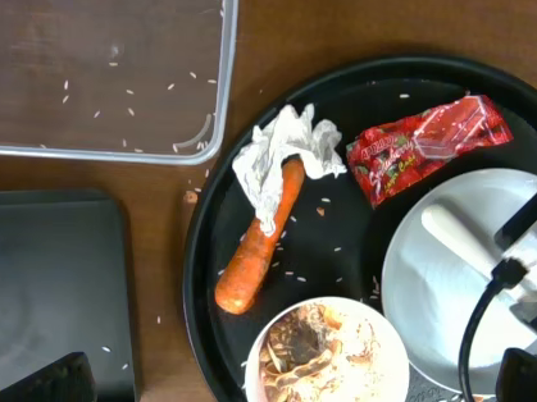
1. The white bowl at pixel (324, 368) sideways from the fingers: how far? Round it.
2 centimetres right
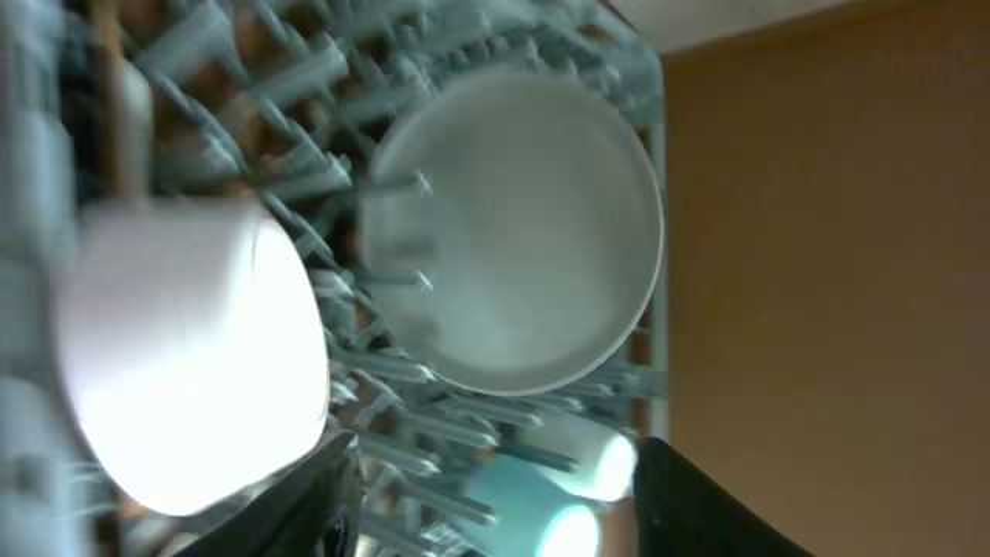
2. The white bowl at pixel (186, 356) sideways from the fingers: how far?
A: 11 centimetres right
B: 11 centimetres left
B
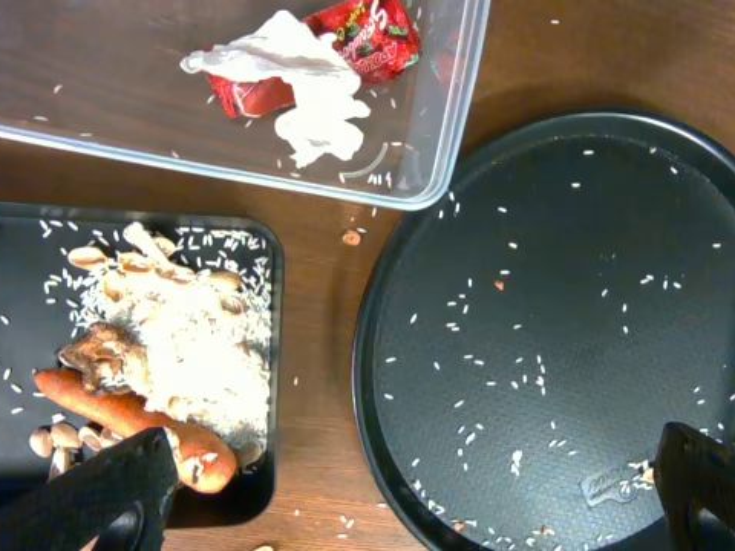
3. The red wrapper at pixel (372, 29) sideways from the fingers: how far?
A: 3 centimetres right
B: 3 centimetres left
B
